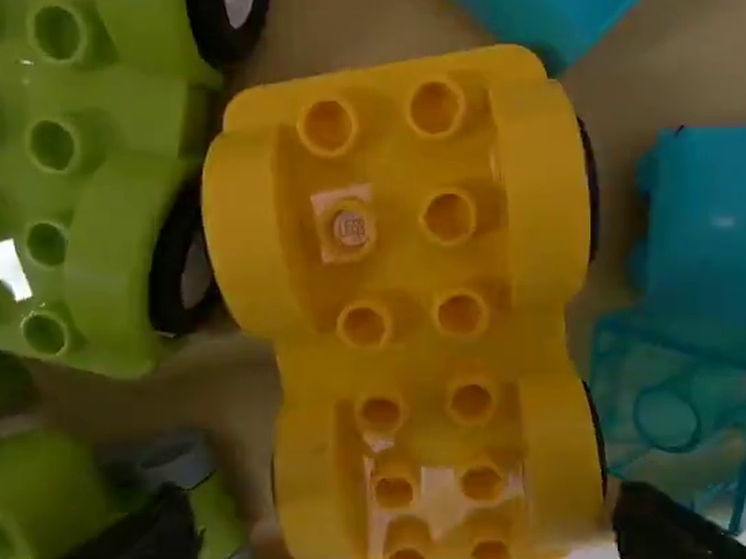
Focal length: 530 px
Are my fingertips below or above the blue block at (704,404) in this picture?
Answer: below
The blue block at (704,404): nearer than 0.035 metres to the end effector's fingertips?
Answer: no
